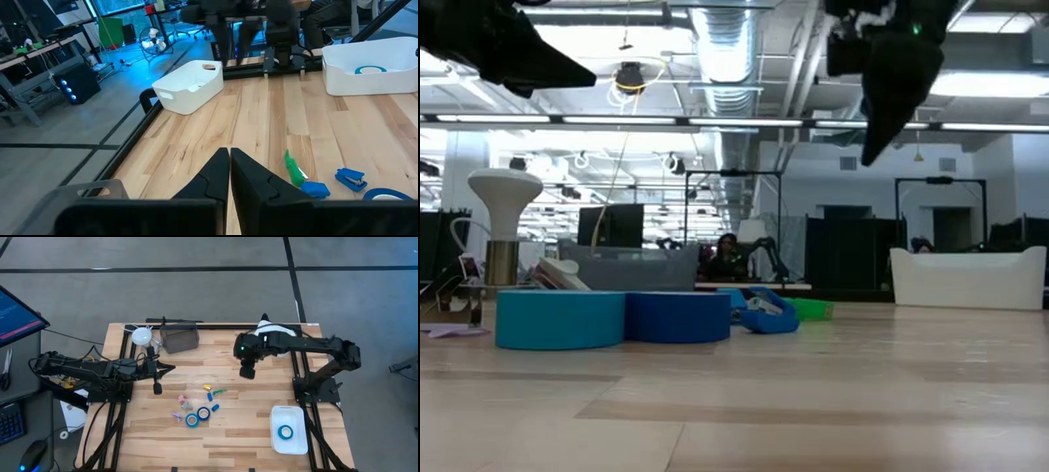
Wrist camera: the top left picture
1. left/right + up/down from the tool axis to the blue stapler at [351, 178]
Correction is 194 millimeters to the right and 129 millimeters down.
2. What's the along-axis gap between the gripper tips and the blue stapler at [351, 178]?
About 162 millimeters along the axis.
